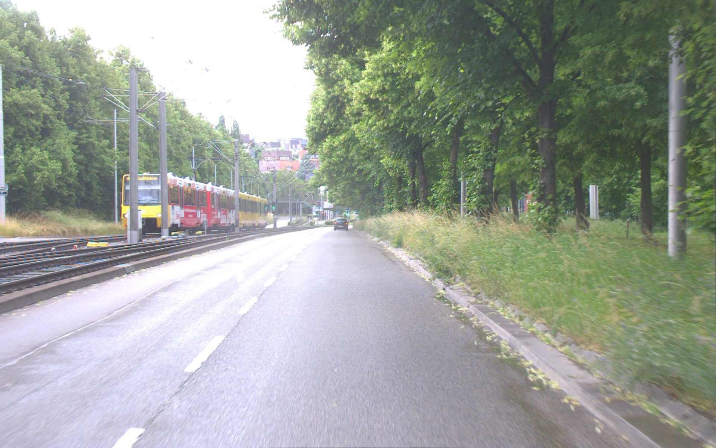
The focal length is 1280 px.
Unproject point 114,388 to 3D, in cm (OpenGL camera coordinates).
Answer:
(-198, -138, -1050)

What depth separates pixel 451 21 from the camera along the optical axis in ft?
67.7

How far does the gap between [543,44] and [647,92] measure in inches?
265

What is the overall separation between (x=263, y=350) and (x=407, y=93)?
27579 millimetres

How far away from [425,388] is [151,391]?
224 cm

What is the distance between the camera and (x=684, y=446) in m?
8.14

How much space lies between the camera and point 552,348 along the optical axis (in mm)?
12760

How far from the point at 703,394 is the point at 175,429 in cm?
356

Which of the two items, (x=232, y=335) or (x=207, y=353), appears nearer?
(x=207, y=353)

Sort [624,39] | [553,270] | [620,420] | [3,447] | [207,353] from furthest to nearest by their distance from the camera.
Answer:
[624,39], [553,270], [207,353], [620,420], [3,447]

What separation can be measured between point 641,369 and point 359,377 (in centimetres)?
351

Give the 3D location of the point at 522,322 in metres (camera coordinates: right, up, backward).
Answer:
(2.03, -1.25, -15.54)

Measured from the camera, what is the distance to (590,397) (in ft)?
31.4

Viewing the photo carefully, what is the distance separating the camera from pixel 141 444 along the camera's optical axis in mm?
8142

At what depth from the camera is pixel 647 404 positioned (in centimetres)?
904

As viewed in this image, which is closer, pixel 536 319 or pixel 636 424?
pixel 636 424

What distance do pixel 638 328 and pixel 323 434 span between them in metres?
2.47

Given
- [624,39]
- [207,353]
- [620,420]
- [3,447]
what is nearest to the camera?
[3,447]

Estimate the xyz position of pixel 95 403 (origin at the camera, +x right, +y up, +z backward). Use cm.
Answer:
(-196, -138, -964)

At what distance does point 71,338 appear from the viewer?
14.1m

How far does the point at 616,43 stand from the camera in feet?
63.5

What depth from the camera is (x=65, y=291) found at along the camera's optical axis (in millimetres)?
19839

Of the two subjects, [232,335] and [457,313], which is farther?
[457,313]
